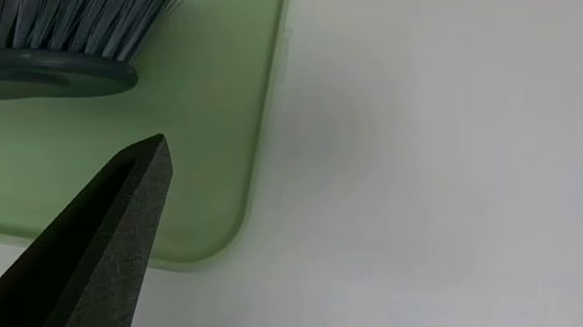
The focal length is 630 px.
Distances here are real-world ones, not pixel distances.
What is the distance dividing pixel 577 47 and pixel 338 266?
0.612 feet

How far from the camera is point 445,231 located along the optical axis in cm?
33.5

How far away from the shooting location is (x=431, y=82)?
349 millimetres

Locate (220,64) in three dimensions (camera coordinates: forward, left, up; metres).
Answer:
(0.355, 0.039, 0.055)

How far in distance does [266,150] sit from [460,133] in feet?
0.355

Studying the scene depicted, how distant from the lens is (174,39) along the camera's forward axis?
1.178ft

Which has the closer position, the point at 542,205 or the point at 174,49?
the point at 542,205

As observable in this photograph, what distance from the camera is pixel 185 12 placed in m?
0.361

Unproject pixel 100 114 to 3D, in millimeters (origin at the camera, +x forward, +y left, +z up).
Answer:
(354, 103, 26)

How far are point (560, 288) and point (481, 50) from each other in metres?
0.140

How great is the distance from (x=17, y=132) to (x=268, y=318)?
6.67 inches

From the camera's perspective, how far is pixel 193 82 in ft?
1.163

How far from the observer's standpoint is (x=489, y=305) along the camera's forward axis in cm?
32.7

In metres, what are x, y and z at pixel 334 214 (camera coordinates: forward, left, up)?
(0.340, -0.024, -0.028)

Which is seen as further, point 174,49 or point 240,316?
point 174,49

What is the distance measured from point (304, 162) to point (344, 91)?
0.149ft

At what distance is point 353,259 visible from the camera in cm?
33.5

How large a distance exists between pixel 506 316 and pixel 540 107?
4.70 inches

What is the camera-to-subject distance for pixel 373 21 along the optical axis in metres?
0.357

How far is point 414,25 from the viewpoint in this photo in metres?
0.355
